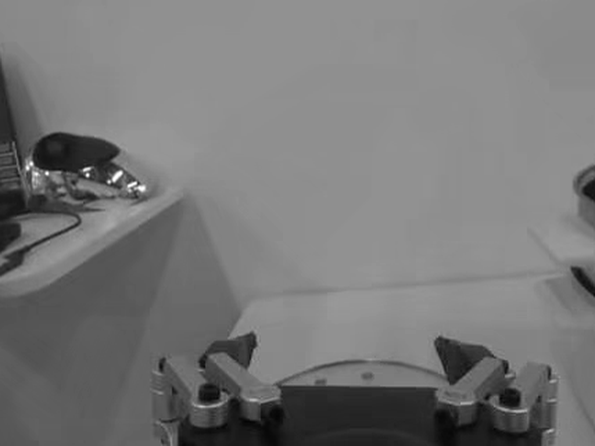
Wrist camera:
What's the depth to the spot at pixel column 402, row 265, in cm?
~71.6 cm.

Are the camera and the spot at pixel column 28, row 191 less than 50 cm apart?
No.

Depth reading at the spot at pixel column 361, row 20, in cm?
~62.3 cm.

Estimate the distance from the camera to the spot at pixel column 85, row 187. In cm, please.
~69.7 cm.

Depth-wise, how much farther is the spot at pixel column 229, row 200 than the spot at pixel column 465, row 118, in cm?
~11.2 cm.

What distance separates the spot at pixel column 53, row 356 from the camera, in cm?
~92.4 cm.

